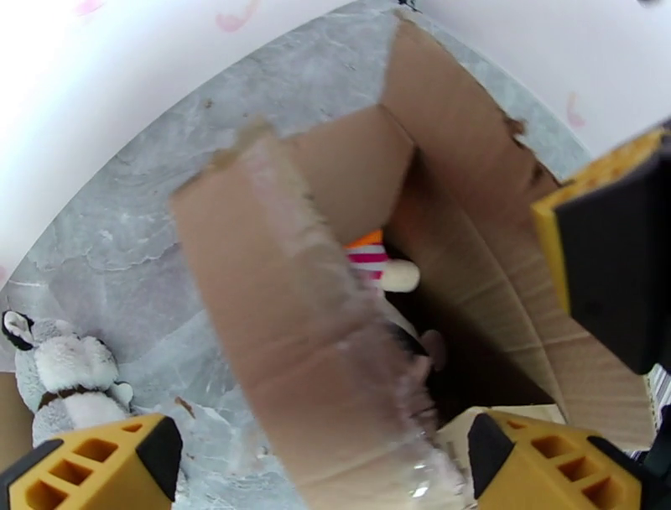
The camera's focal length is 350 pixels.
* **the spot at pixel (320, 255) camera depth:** 0.130 meters.
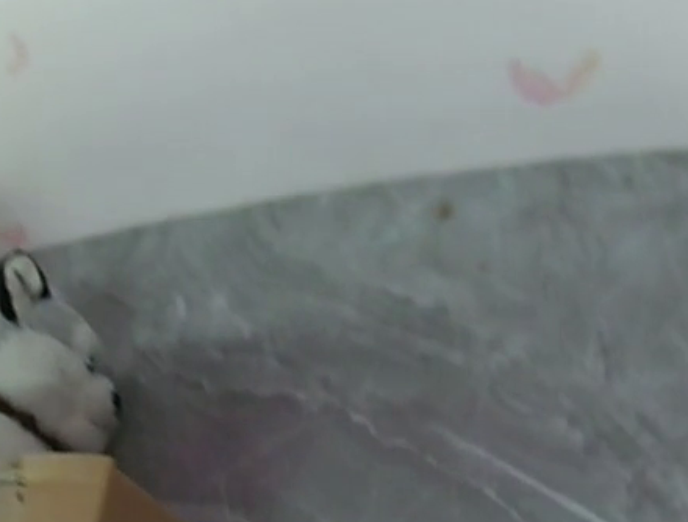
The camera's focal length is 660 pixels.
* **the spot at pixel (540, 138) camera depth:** 0.453 meters.
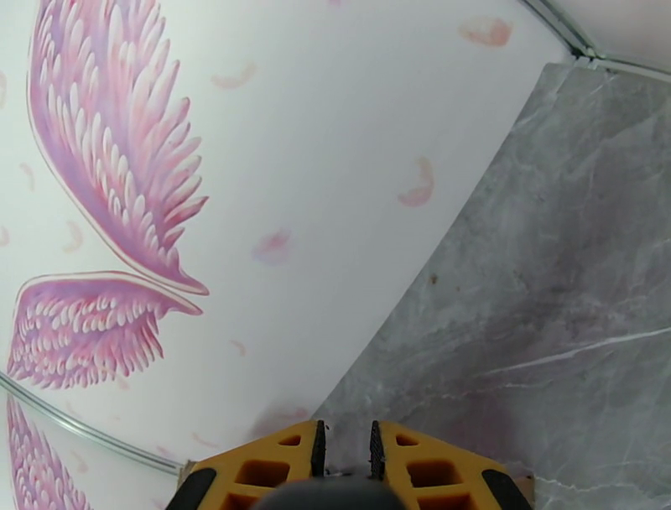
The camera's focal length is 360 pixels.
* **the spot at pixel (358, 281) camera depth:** 0.504 meters.
